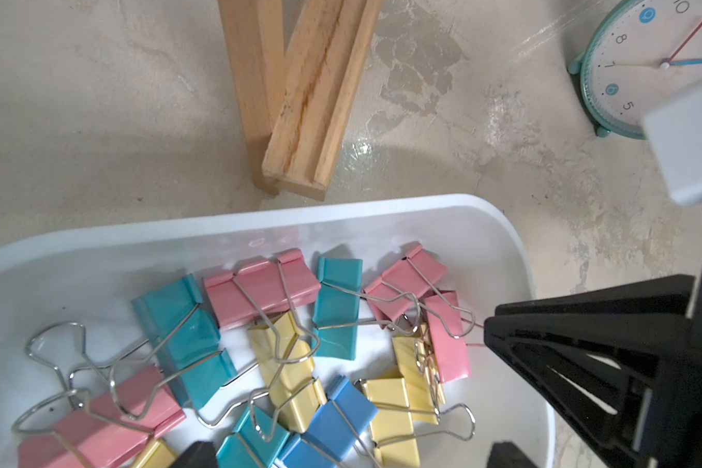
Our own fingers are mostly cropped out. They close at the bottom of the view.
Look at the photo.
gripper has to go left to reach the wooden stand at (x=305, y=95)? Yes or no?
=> yes
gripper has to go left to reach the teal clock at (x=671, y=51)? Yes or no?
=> no
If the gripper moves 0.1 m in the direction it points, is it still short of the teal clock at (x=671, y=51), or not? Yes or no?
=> yes
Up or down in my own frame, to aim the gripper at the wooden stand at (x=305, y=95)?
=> up
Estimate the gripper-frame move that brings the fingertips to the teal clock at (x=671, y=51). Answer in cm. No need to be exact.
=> right: 26 cm, up: 10 cm, forward: 26 cm
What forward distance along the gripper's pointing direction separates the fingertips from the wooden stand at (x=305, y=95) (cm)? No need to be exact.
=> 10 cm
